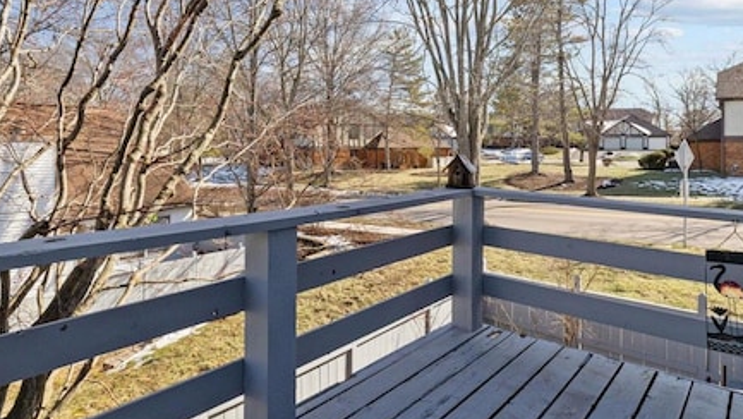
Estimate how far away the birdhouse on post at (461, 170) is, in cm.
308.4
